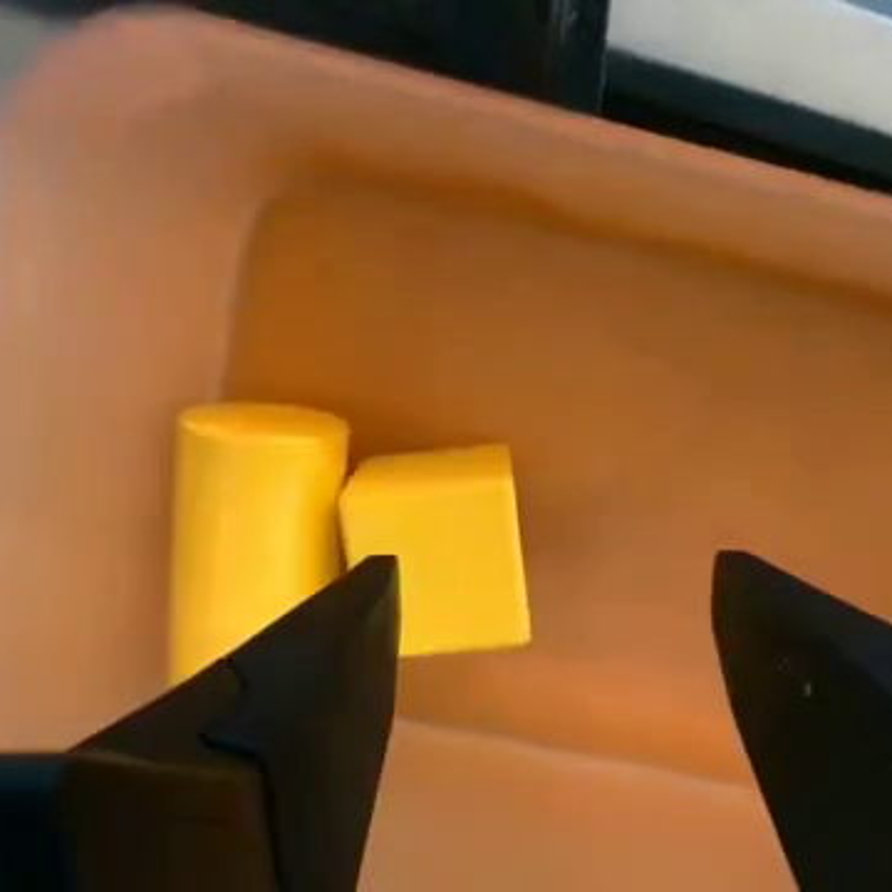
[request] What is the depth value of the yellow block at (x=432, y=499)? Use a full sentence.
[reply] In this image, the depth of the yellow block at (x=432, y=499) is roughly 0.140 m.
[request] Measure the sideways offset of the yellow block at (x=432, y=499) from the jaws. Use a full sentence.
[reply] The left/right gap between the gripper fingers and the yellow block at (x=432, y=499) measures 0.020 m left.
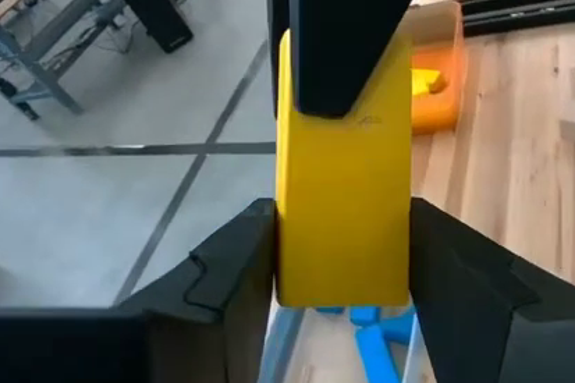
[request] What is the depth value of the yellow block at (x=343, y=158)? Use a full sentence.
[reply] In this image, the depth of the yellow block at (x=343, y=158) is roughly 0.094 m.
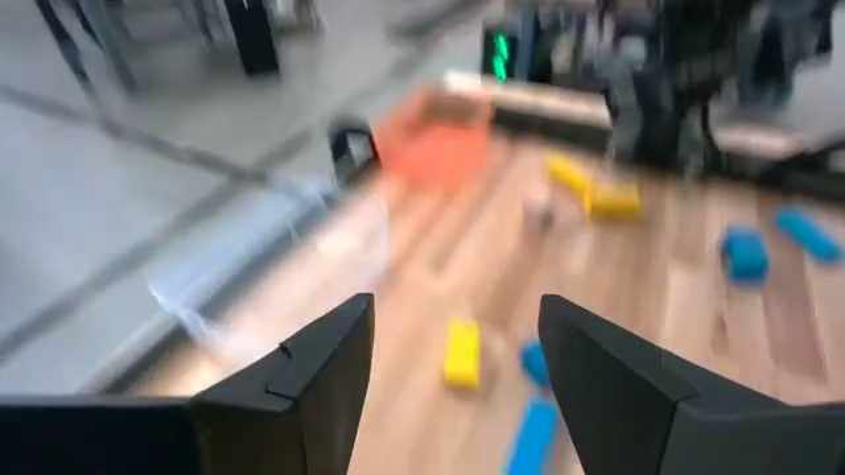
[request] What is the depth value of the yellow block at (x=462, y=364)? Use a full sentence.
[reply] In this image, the depth of the yellow block at (x=462, y=364) is roughly 0.372 m.
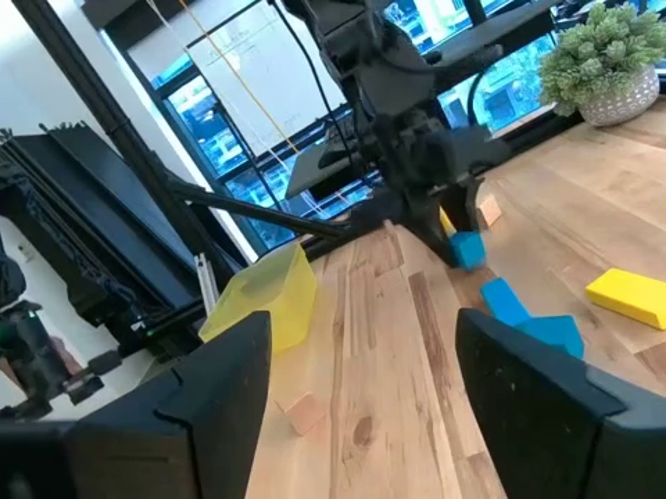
[request] What is the depth value of the plain block at (x=640, y=297)? Use a full sentence.
[reply] In this image, the depth of the plain block at (x=640, y=297) is roughly 0.308 m.
